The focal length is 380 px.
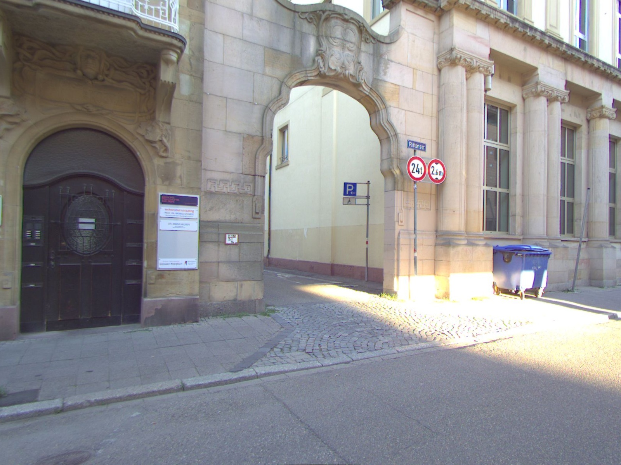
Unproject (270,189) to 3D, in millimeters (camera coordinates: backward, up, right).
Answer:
(-19017, 2051, -1967)

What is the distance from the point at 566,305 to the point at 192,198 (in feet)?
28.5

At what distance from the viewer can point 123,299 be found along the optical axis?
6.21m

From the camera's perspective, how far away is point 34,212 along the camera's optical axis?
5.70 meters

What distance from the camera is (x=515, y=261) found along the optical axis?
31.9 ft

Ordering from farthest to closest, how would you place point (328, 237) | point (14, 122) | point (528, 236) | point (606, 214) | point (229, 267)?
point (606, 214), point (328, 237), point (528, 236), point (229, 267), point (14, 122)

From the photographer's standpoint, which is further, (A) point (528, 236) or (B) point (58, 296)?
(A) point (528, 236)

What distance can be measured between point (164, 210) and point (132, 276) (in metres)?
1.17

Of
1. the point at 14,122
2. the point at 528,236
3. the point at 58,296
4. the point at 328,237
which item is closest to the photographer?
the point at 14,122

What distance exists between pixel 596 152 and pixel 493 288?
6.84 m

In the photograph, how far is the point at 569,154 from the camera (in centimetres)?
1336

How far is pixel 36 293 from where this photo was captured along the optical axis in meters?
5.69

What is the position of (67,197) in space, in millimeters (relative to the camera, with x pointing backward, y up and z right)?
(-5917, 506, -3689)

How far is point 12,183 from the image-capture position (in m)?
5.41

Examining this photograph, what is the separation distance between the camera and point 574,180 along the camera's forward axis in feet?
43.4

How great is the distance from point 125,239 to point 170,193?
3.35 ft

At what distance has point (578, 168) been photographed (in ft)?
43.3

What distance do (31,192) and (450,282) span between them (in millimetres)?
8434

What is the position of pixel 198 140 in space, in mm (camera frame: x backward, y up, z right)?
(-6792, 1560, -1972)

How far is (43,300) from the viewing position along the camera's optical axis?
572cm

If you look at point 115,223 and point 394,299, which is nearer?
point 115,223

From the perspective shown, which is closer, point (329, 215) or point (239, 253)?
point (239, 253)

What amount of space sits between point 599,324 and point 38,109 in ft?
33.5
